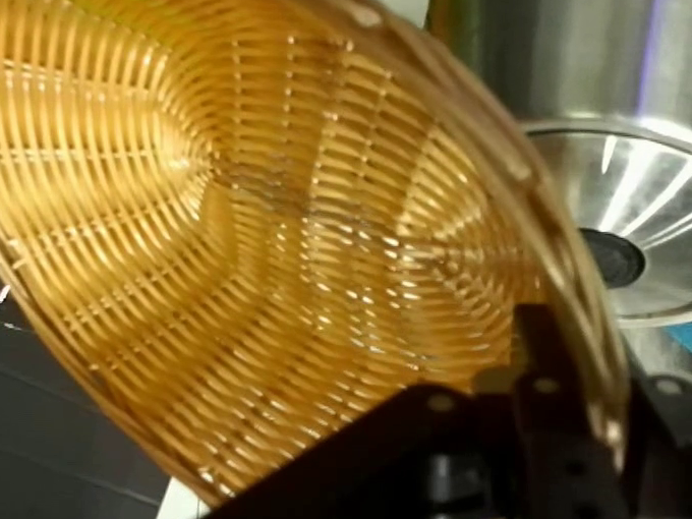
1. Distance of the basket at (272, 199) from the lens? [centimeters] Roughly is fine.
Roughly 25 cm from the viewpoint.
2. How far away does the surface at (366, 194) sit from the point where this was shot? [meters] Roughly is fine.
It's about 0.23 m away.
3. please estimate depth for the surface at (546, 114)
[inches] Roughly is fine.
It's 8 in away.
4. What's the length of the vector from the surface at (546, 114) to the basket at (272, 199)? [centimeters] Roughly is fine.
It comes to 9 cm.
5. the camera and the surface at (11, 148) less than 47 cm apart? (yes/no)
Yes
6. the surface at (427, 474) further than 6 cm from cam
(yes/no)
Yes
